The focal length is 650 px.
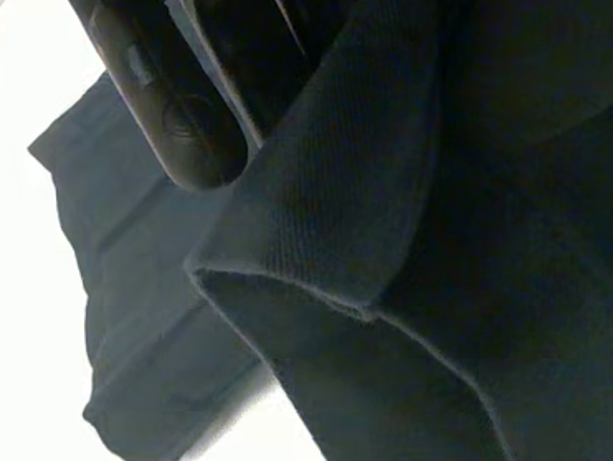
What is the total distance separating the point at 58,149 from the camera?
0.452m

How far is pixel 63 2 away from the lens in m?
0.555

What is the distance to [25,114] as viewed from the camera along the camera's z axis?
19.58 inches

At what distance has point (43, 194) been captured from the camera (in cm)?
44.3

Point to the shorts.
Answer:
(590, 271)

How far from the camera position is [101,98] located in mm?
446
